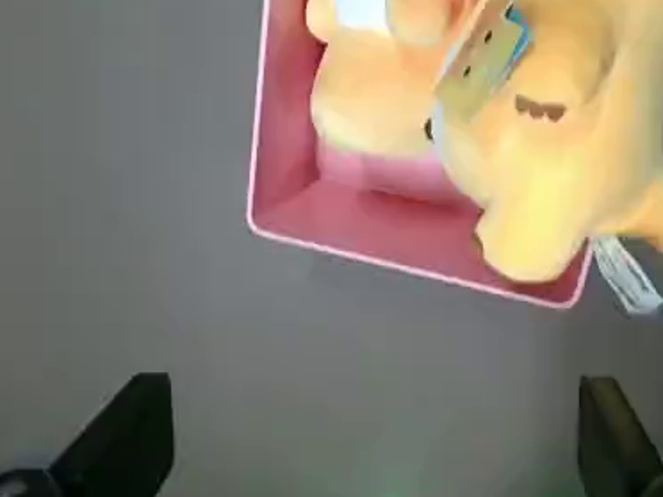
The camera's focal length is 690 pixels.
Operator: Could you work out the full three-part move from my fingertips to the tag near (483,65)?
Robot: 3.6 cm right, 7.4 cm up, 17.3 cm forward.
